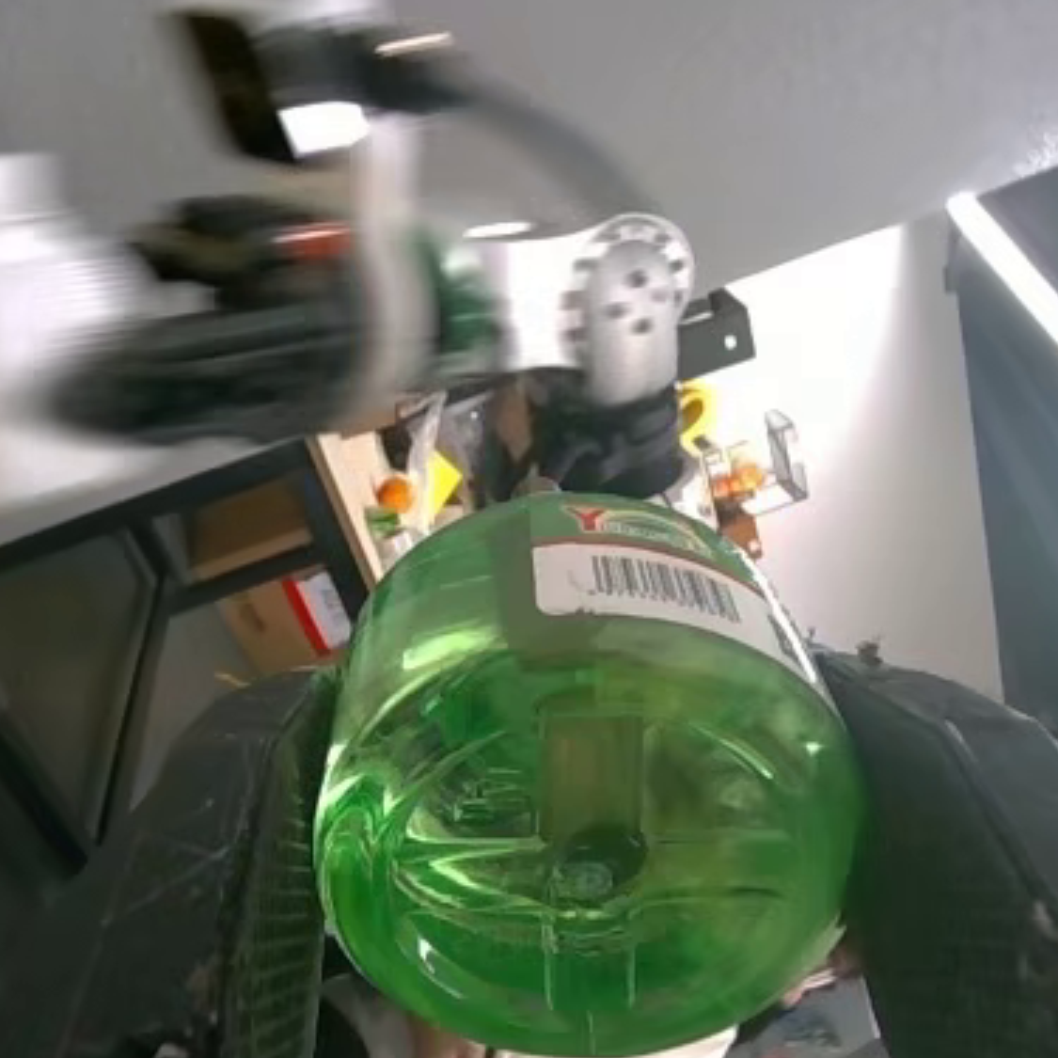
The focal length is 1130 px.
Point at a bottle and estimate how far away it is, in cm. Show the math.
Position in the image: (588, 813)
Edges: (333, 732), (855, 826)
Size in the image = √((855 − 333)² + (826 − 732)²) = 530 px
Real size ≈ 4.0 cm
Depth = focal length × real size / size in the image = 1130 × 4.0 / 530 = 8.5 cm
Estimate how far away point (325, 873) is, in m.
0.09
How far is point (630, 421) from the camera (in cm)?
38.6
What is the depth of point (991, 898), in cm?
6.5
